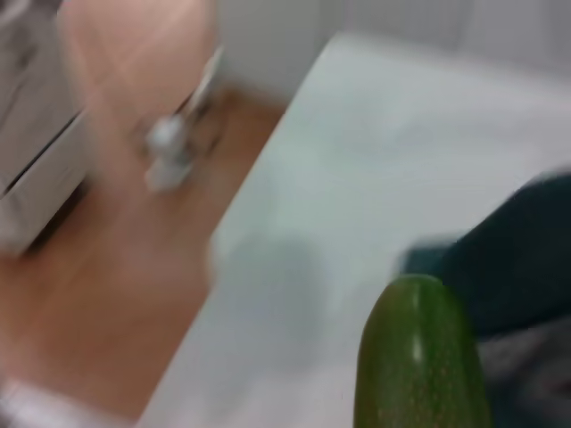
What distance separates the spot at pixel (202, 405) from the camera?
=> ~385 millimeters
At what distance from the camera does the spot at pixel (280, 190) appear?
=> ~538 millimeters
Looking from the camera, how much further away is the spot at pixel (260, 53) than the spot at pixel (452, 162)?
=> ~1047 millimeters
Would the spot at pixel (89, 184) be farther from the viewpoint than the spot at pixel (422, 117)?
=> yes
